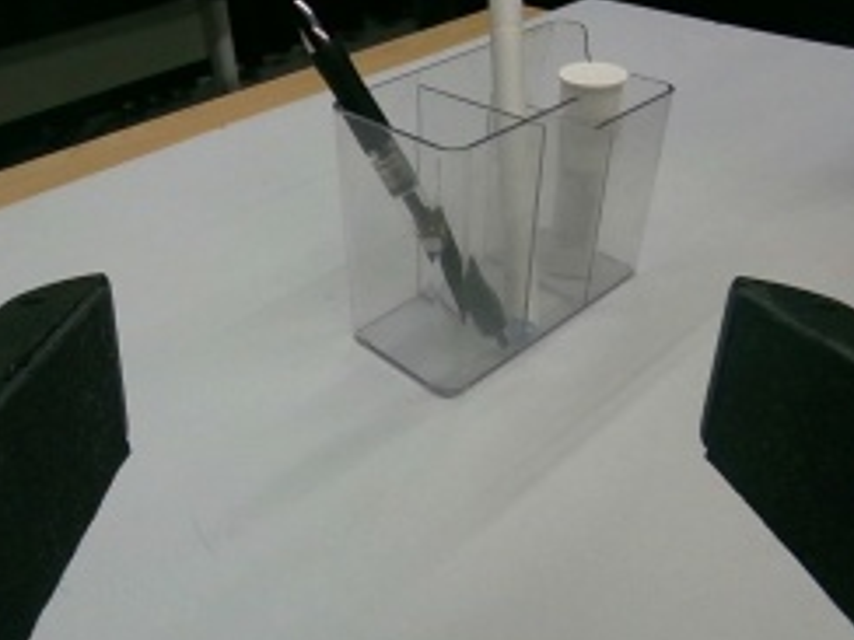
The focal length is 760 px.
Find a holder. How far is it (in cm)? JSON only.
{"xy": [537, 180], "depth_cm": 25.9}
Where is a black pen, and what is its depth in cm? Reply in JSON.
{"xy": [477, 299], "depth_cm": 27.1}
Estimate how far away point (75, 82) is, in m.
1.721
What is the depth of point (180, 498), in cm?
26.2
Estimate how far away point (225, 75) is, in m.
1.905
